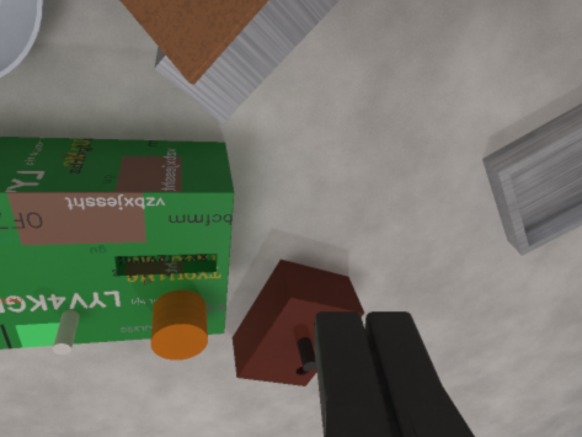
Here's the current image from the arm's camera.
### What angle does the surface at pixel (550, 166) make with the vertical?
About 90 deg.

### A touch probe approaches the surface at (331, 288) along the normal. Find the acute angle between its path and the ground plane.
About 0 deg.

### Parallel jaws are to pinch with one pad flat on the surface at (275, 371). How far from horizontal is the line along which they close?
About 90 deg.

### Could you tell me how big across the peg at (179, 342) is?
About 28 mm.

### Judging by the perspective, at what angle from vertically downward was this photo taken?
About 39 deg.

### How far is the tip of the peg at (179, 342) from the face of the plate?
About 23 mm.

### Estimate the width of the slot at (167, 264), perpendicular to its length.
About 13 mm.

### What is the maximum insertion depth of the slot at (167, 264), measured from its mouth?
About 9 mm.

